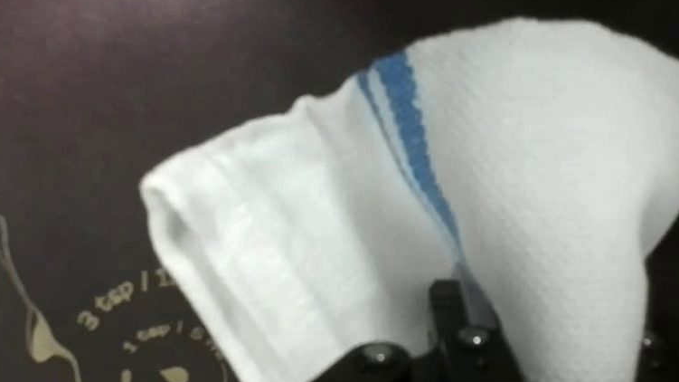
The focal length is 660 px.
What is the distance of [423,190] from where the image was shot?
5.97 inches

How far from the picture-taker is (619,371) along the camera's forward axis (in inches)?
4.34

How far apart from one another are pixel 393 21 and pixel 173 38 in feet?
0.182

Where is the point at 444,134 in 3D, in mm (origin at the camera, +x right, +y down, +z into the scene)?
(23, -12, 144)

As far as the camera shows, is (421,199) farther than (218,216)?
No

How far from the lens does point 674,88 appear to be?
5.28 inches

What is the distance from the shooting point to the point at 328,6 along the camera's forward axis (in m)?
0.170

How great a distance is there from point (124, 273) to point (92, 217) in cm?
1.7

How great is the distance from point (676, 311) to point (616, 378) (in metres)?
0.066

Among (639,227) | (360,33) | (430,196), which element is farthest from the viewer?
(360,33)

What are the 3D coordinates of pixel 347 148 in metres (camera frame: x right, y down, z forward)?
(0.002, -0.011, 0.173)

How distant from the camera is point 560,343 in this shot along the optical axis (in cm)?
11.8

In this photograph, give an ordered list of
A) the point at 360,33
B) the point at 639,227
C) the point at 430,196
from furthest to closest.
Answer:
the point at 360,33
the point at 430,196
the point at 639,227

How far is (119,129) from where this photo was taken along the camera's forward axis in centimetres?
17.8

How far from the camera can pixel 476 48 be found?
14.2 centimetres

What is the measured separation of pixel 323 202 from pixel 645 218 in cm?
8.2

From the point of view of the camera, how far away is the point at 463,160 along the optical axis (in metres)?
0.139

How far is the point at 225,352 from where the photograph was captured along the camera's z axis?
0.604 ft

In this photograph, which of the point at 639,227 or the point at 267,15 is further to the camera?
the point at 267,15

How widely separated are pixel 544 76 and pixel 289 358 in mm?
104

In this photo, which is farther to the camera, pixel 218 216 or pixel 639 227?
pixel 218 216

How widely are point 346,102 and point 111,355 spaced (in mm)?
96

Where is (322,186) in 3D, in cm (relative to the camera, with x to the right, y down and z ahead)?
(-0.4, -0.1, 17.8)
